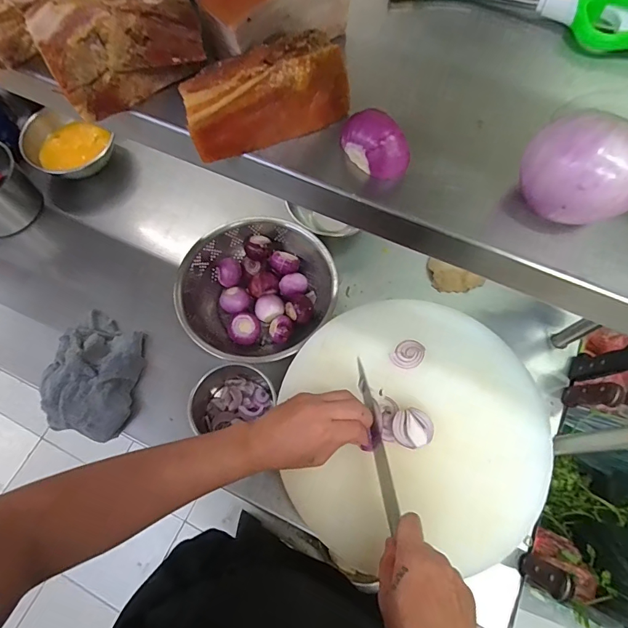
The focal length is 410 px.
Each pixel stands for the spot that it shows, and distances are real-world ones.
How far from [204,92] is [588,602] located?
108.3 cm

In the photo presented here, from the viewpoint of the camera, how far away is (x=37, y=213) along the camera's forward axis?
0.822 meters

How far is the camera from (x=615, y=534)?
0.858 m

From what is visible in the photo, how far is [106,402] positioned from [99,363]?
69 mm

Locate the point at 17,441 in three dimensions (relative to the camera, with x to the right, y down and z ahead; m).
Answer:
(-1.166, 0.502, 1.620)

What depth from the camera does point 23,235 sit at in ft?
2.638

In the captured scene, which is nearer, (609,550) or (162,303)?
(162,303)

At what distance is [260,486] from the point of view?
2.045 ft

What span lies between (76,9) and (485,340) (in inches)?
21.64

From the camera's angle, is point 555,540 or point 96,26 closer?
point 96,26

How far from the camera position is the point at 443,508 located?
0.507 metres

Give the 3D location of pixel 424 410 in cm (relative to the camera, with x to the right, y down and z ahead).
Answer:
(14.9, 13.0, 55.6)

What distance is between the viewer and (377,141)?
0.235 meters

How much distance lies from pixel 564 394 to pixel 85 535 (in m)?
0.680

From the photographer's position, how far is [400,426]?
53.0cm

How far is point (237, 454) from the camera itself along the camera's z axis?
0.461 m

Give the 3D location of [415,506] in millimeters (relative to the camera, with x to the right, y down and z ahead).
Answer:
(127, 240, 514)

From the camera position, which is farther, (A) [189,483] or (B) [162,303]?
(B) [162,303]

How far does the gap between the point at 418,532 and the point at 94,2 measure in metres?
0.508

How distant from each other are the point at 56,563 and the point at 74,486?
0.208ft

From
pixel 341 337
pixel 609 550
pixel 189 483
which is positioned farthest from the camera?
pixel 609 550

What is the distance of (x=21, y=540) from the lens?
13.23 inches

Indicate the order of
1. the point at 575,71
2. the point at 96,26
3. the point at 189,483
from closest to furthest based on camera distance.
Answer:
the point at 96,26 → the point at 575,71 → the point at 189,483
